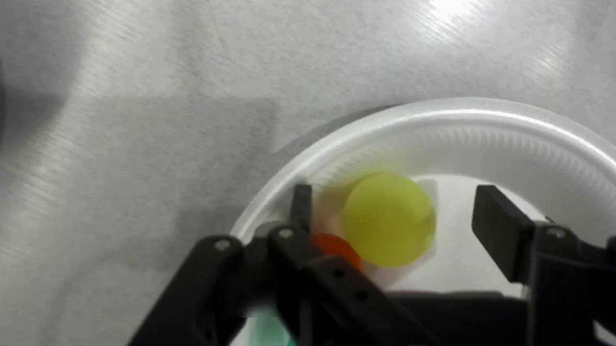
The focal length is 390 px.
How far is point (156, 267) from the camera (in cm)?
18.9
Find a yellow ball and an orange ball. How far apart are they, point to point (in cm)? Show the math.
Yellow ball: pixel (389, 213), depth ≈ 16.5 cm
Orange ball: pixel (334, 244), depth ≈ 17.1 cm
Offset across the image ≈ 2.7 cm
Depth offset = 17.1 − 16.5 = 0.6 cm
Straight-line distance = √(offset across the image² + depth offset²) = √(2.7² + 0.6²) = 2.8 cm
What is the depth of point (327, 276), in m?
0.093
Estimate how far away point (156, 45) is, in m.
0.169
